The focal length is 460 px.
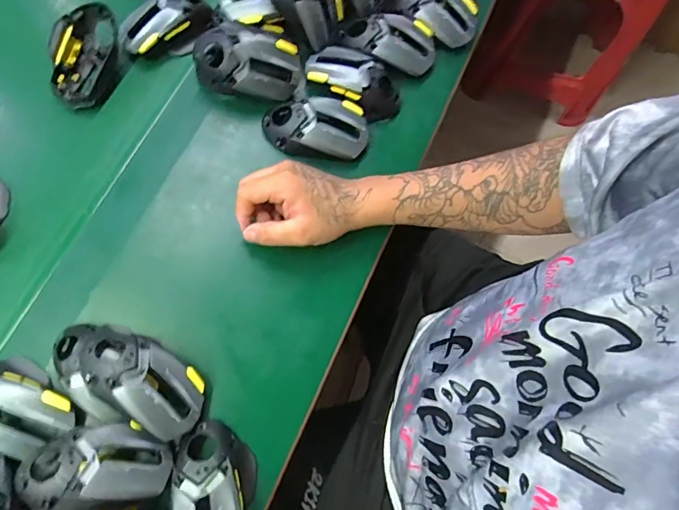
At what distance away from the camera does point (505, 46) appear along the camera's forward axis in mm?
1358

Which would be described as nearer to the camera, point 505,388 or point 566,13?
point 505,388

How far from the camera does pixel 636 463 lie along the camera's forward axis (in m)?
0.235

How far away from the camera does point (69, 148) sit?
0.495 metres

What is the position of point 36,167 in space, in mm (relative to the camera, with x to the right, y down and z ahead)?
(-338, -97, 479)

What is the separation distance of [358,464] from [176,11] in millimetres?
582

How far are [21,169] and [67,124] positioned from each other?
0.074 metres

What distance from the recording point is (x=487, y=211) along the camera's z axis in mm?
463

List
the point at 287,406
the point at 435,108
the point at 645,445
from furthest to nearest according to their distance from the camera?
the point at 435,108 → the point at 287,406 → the point at 645,445

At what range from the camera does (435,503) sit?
0.396 meters

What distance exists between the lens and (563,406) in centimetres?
29.7

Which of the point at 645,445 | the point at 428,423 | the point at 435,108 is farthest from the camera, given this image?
the point at 435,108

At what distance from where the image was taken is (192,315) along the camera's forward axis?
46.1 centimetres

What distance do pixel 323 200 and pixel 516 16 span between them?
1106 millimetres

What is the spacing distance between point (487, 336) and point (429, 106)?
12.00 inches

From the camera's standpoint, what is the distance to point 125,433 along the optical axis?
1.229ft

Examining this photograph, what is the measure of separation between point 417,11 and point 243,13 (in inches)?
8.42

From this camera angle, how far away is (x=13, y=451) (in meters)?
0.368

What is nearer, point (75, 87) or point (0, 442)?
point (0, 442)

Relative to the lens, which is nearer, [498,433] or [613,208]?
[498,433]

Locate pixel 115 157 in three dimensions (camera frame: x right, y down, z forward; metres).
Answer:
(-0.263, -0.114, 0.513)

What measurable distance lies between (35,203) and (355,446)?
18.45 inches

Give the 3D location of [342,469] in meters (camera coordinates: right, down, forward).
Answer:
(0.002, 0.262, 0.555)
